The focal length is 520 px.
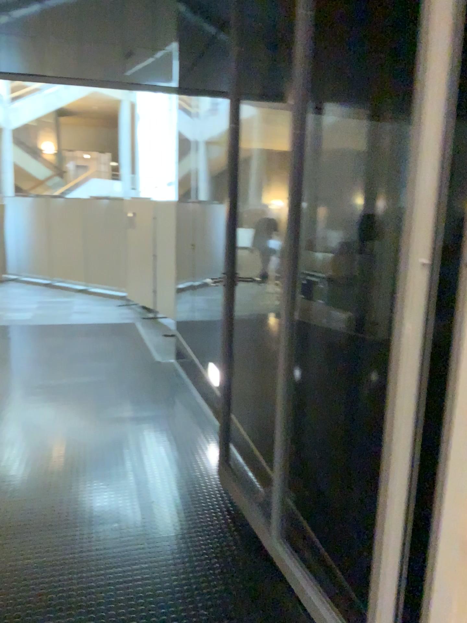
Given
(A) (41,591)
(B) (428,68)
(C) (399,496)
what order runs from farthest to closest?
(A) (41,591) > (C) (399,496) > (B) (428,68)

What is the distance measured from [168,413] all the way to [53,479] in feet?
3.89

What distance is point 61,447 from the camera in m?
3.23

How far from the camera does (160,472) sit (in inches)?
115

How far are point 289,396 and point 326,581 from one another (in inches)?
25.3

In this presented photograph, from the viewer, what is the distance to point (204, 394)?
3934 mm

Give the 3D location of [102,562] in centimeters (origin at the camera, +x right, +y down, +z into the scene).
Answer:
(-54, 102, 211)

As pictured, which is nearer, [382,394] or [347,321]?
[382,394]

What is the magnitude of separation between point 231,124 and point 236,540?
187cm

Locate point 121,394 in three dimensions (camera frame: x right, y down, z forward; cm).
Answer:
(-92, 69, 423)

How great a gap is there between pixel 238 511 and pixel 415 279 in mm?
1627

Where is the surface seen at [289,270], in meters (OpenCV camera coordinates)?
(0.19, -0.14, 1.83)

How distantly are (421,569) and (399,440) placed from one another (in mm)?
432

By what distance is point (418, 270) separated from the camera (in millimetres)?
1266

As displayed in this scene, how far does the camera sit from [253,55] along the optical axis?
7.45 feet

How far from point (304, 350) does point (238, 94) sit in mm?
1240

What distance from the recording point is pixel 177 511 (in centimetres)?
251

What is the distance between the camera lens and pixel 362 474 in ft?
5.59

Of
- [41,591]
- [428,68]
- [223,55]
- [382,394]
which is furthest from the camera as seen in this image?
[223,55]

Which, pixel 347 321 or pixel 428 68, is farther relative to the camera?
pixel 347 321

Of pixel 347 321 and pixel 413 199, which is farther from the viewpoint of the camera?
pixel 347 321

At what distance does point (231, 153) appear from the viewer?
2.44 m

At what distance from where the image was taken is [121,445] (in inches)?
129
